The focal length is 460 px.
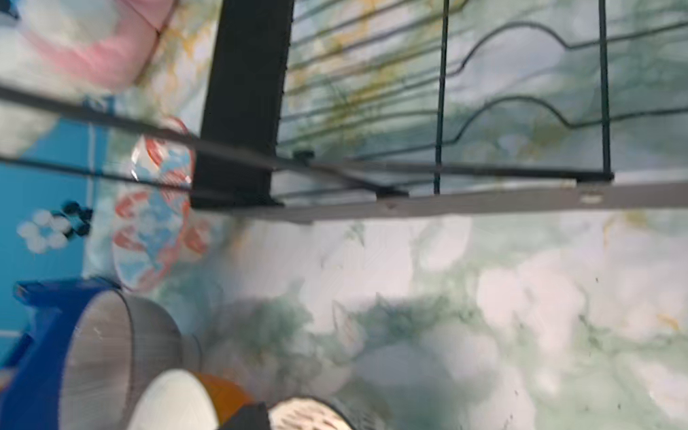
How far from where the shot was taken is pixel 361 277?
30.3cm

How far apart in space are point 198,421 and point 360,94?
0.747 ft

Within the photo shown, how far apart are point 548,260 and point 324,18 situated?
10.41 inches

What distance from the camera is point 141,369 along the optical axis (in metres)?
0.38

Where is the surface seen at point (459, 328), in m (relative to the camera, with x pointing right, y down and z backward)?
(0.063, 0.057, -0.241)

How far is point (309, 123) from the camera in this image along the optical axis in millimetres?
366

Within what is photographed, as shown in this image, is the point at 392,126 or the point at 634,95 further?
the point at 392,126

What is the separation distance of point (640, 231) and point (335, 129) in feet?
0.73

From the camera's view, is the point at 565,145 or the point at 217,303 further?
the point at 217,303

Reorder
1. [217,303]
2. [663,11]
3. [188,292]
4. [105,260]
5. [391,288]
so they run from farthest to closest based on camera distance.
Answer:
[105,260] > [188,292] > [217,303] > [391,288] > [663,11]

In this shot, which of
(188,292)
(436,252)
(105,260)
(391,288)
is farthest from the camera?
(105,260)

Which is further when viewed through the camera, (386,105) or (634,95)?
(386,105)

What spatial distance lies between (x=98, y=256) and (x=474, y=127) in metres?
0.59

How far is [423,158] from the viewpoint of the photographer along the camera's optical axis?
274 millimetres

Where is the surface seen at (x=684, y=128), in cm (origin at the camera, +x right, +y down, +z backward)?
(14.4, -3.4, -16.2)

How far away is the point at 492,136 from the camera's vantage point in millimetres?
238

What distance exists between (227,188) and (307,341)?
0.358 feet

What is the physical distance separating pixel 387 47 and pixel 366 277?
14.6 cm

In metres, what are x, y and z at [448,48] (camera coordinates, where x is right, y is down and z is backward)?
(0.064, -0.096, -0.268)

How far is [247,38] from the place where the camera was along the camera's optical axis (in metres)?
0.35

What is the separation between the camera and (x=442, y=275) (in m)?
0.25

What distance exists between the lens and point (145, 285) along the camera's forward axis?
46.5cm

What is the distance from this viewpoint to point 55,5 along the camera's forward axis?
0.55m
